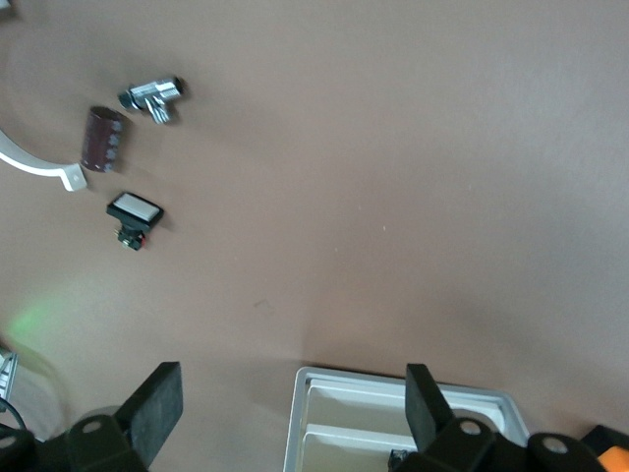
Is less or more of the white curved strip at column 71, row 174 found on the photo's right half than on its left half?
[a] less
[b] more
a
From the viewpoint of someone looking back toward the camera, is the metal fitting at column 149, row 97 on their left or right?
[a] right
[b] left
a
